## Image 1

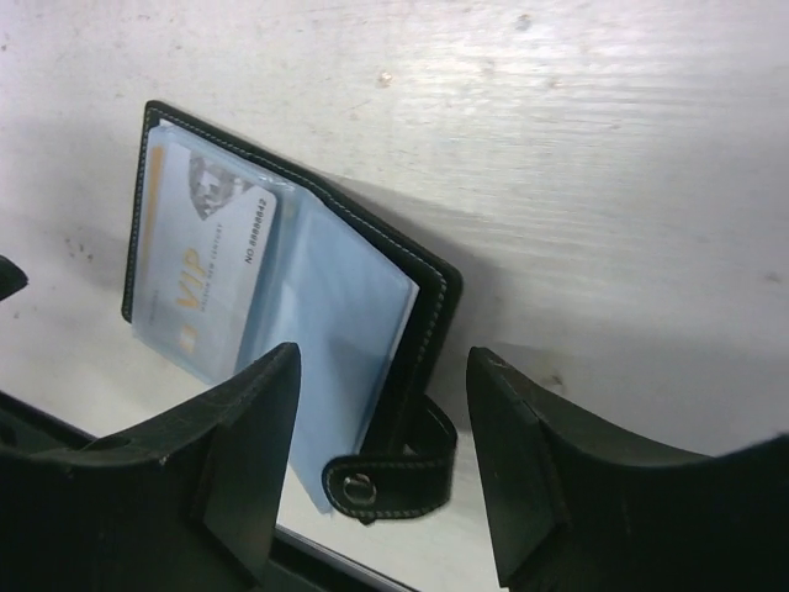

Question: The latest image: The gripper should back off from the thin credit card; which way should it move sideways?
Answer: right

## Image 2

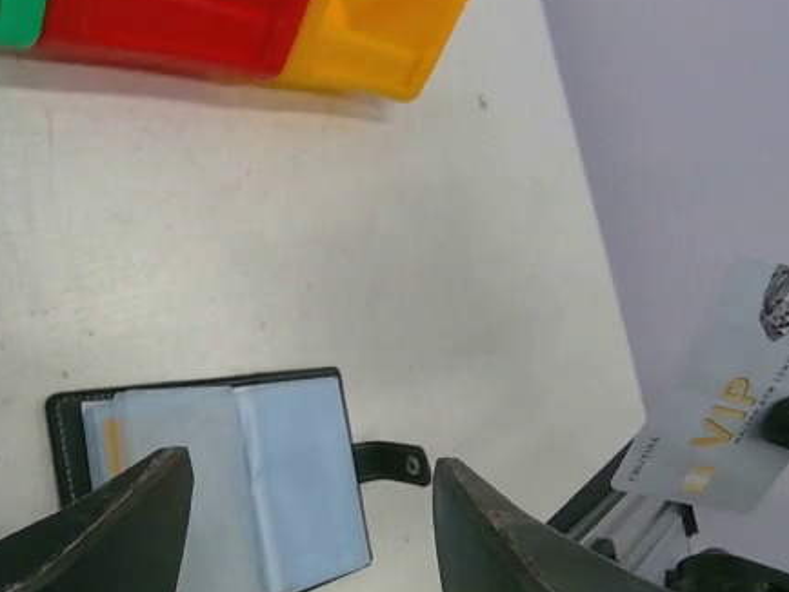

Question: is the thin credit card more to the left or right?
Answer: right

